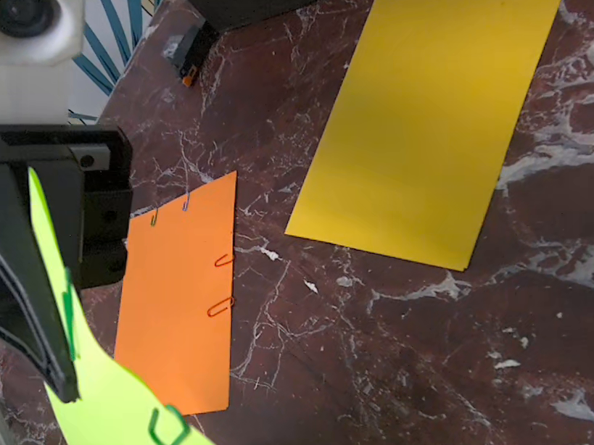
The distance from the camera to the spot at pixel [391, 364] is 31.0 cm.
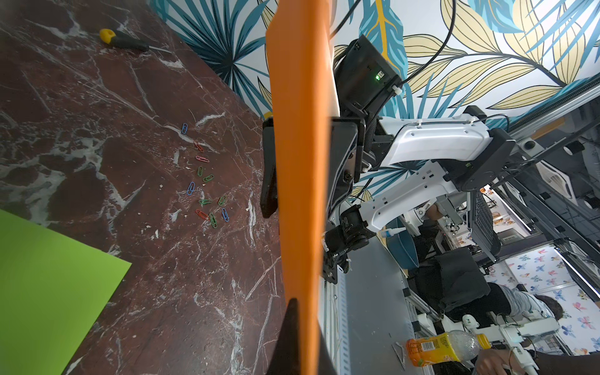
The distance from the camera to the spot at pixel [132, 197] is 30.4 cm.
